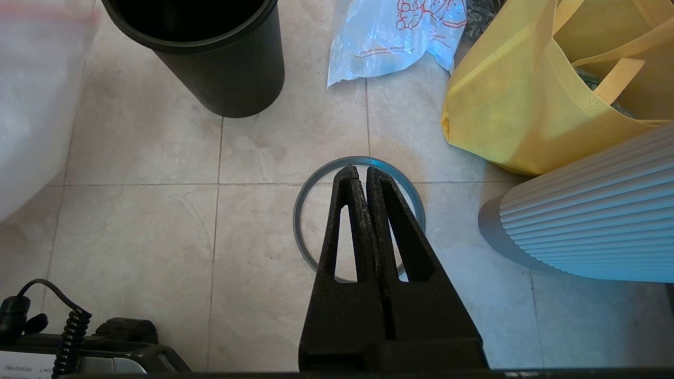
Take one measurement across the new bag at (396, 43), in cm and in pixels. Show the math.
Physical span ≈ 25.7 cm
Edges: (331, 43), (458, 43)
Apparent span = 458 - 331 = 127 px
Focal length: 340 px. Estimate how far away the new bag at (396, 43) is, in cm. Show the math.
Depth = focal length · physical span / apparent span = 340 · 25.7 / 127 = 68.8 cm
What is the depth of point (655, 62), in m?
0.458
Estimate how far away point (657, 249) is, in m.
0.343
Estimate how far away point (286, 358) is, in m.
0.608
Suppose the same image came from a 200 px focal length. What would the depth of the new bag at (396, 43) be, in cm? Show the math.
Depth = focal length · physical span / apparent span = 200 · 25.7 / 127 = 40.5 cm
